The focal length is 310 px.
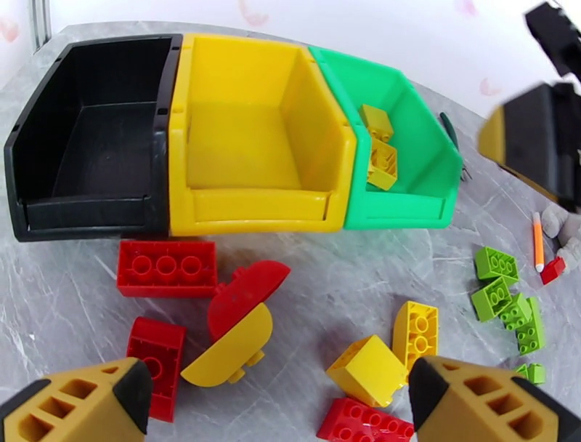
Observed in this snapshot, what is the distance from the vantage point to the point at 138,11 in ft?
1.174

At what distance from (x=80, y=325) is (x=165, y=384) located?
74 millimetres

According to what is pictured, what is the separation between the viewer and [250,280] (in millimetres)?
178

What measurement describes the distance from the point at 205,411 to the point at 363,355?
0.105 m

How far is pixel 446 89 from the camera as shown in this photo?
48.7 centimetres

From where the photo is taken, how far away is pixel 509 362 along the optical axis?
23.2 cm

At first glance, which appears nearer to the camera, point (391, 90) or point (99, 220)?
point (99, 220)

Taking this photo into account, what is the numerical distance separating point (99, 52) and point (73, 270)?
0.196 m

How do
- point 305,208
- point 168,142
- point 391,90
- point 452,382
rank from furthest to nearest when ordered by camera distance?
point 391,90 > point 305,208 > point 168,142 > point 452,382

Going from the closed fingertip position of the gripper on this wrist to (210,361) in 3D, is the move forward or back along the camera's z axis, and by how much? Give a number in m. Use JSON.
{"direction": "forward", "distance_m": 0.058}

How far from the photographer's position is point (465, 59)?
0.422m

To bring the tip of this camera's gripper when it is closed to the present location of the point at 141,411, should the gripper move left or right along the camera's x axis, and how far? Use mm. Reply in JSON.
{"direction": "left", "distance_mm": 50}

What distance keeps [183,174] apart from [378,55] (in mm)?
447

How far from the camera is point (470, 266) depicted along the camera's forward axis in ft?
0.918

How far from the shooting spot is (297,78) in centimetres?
26.6

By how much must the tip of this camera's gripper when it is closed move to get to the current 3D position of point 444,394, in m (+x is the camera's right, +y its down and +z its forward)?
(0.043, -0.002, -0.024)

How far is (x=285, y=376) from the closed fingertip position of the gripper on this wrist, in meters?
0.105

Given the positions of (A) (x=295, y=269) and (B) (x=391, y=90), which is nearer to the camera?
(A) (x=295, y=269)

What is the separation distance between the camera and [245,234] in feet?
0.752

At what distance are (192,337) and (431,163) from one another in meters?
0.256

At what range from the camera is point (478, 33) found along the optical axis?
1.200ft

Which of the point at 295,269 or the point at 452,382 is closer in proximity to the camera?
the point at 452,382

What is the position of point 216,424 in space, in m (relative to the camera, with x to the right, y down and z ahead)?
(-0.041, 0.121, 0.156)

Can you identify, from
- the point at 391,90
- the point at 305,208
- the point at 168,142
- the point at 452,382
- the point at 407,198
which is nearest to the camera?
the point at 452,382

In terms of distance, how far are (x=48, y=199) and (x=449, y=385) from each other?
0.226 meters

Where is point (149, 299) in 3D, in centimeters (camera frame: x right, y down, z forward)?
(-8.8, 4.7, 18.4)

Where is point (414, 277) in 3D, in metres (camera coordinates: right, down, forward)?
(0.118, 0.044, 0.252)
